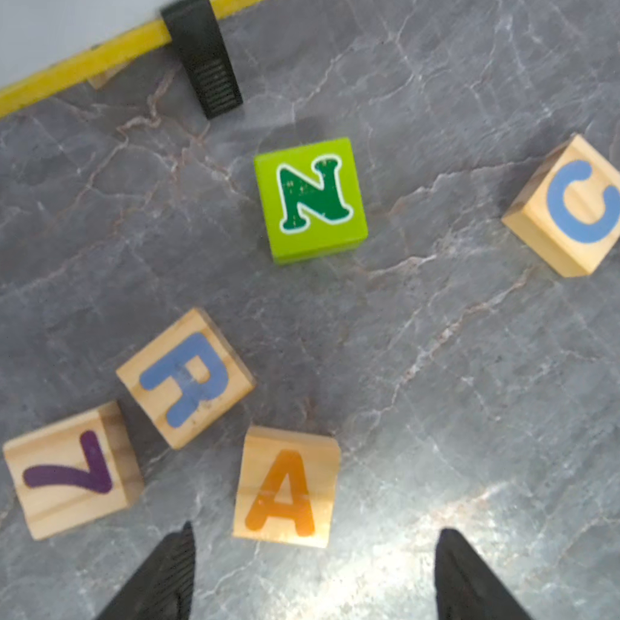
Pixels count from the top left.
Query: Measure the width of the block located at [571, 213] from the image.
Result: 3.2 centimeters
